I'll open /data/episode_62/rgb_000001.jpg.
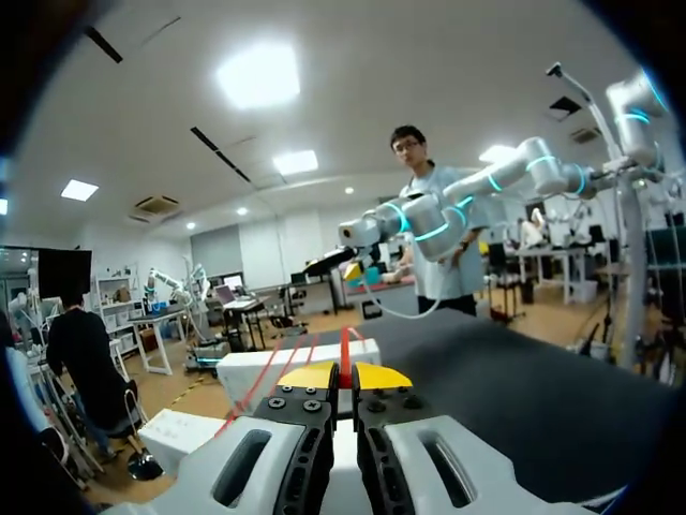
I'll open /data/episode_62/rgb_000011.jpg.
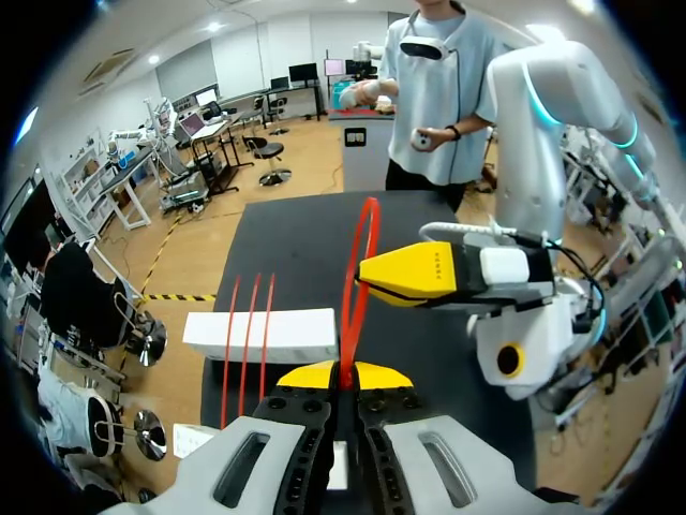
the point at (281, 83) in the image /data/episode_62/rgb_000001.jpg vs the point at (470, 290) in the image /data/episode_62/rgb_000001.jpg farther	The point at (281, 83) in the image /data/episode_62/rgb_000001.jpg
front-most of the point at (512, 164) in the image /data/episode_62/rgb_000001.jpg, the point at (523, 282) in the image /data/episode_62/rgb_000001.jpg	The point at (512, 164) in the image /data/episode_62/rgb_000001.jpg
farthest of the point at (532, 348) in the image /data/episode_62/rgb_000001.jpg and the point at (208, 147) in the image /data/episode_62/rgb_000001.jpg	The point at (208, 147) in the image /data/episode_62/rgb_000001.jpg
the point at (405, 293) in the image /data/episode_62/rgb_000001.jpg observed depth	1.83 m
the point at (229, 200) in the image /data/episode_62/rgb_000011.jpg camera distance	2.13 m
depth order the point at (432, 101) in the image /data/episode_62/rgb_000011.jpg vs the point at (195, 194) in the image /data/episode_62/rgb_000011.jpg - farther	The point at (195, 194) in the image /data/episode_62/rgb_000011.jpg
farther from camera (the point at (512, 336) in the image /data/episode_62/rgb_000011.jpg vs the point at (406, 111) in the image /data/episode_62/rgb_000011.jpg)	The point at (406, 111) in the image /data/episode_62/rgb_000011.jpg
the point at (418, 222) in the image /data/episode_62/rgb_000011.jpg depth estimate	0.64 m
